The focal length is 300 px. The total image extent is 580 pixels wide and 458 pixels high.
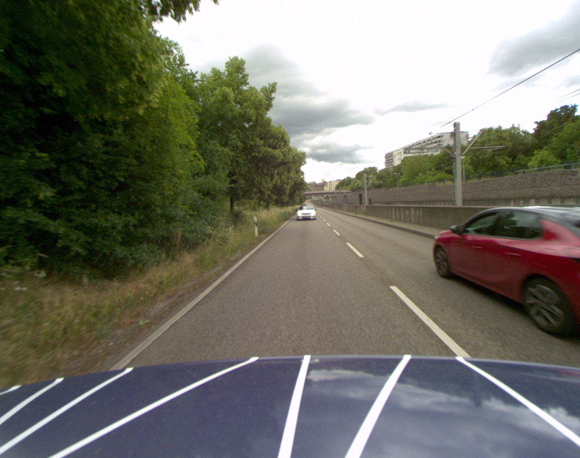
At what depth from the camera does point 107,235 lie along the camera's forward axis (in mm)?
5329

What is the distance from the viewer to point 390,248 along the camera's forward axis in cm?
1014

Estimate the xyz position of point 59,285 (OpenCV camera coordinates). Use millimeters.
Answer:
(-3925, 954, 5435)

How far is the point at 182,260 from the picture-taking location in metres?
7.60

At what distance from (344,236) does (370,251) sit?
14.2ft

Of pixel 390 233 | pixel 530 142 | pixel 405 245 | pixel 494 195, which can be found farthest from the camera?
pixel 530 142

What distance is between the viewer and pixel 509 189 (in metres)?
21.3

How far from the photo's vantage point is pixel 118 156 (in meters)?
5.60

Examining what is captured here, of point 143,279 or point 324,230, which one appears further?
point 324,230

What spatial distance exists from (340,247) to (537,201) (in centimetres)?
1603

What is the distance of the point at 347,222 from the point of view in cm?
2309

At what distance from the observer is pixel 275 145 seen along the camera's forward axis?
16.9 metres

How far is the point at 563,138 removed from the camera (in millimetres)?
41674

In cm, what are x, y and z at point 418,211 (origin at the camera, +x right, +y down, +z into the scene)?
(687, -92, 1537)

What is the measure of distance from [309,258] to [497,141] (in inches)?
2001

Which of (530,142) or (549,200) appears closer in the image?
(549,200)

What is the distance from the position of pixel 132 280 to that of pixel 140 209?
4.64 ft

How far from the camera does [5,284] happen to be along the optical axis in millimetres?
4458

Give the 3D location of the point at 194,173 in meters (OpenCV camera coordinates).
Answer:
(-2.95, -1.76, 9.36)

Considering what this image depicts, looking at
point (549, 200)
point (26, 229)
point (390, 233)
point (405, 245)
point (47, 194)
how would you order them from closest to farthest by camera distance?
point (26, 229) → point (47, 194) → point (405, 245) → point (390, 233) → point (549, 200)

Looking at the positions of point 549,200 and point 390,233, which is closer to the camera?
point 390,233

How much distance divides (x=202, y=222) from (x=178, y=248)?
7.21 ft

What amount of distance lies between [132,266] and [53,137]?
3033 mm
